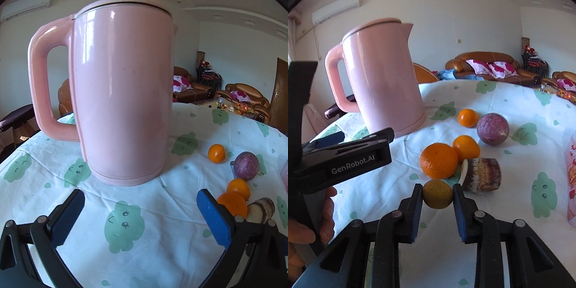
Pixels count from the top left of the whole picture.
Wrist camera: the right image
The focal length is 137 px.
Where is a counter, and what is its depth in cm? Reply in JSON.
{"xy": [512, 177], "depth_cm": 15.5}
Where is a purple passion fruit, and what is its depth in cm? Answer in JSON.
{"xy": [493, 129], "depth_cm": 17.9}
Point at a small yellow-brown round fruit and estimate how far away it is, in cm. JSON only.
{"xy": [437, 194], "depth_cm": 10.6}
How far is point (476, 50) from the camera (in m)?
2.240
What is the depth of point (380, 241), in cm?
5.3
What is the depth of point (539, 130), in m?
0.201
